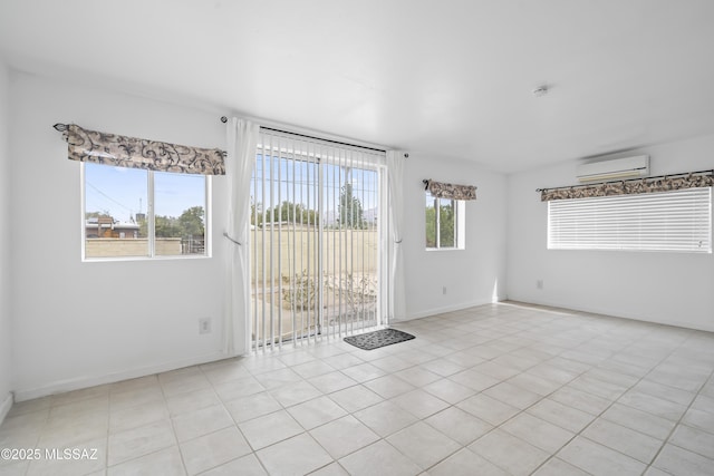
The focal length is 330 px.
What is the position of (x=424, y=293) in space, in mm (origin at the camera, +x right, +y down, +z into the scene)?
(1036, 856, 5031)

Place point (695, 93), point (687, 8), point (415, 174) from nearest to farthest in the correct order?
1. point (687, 8)
2. point (695, 93)
3. point (415, 174)

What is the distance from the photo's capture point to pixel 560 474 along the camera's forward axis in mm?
1693

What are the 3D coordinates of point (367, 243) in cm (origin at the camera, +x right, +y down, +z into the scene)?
(14, 8, 444)

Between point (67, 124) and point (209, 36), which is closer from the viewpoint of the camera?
point (209, 36)

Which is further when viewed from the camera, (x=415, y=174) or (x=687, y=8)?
(x=415, y=174)

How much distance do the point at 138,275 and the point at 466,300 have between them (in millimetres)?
4751

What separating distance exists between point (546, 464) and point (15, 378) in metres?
3.60

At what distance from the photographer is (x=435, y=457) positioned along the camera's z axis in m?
1.83

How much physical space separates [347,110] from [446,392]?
8.83ft

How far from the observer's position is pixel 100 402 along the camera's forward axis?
2.42 meters

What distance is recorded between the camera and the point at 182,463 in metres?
1.78

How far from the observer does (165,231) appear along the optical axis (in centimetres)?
307

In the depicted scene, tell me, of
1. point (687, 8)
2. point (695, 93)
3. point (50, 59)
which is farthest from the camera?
point (695, 93)

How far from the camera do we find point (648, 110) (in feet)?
10.6

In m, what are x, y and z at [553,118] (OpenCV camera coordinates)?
(2.07, -1.25, 3.44)

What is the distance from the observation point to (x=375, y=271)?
455cm

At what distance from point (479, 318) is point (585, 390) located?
2297mm

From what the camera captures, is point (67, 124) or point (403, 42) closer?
point (403, 42)

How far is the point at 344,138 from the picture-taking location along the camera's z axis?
4.10 m

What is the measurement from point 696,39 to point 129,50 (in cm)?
368

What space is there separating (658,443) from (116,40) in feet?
13.6

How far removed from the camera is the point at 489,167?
18.9ft
